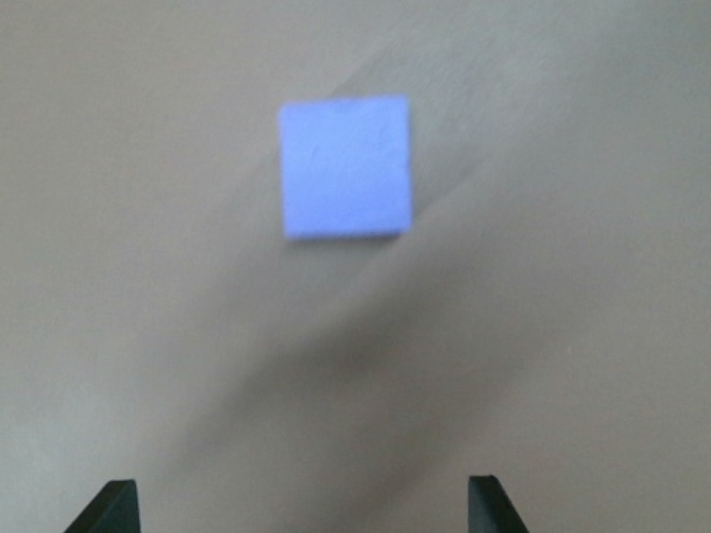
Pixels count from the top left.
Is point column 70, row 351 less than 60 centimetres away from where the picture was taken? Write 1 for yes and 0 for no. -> 1
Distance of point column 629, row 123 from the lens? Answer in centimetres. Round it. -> approx. 30 centimetres
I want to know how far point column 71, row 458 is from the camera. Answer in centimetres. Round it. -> approx. 34 centimetres
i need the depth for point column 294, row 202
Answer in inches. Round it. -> approx. 10 inches
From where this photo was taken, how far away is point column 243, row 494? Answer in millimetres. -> approx. 341 millimetres
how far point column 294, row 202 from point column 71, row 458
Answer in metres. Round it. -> approx. 0.23 metres
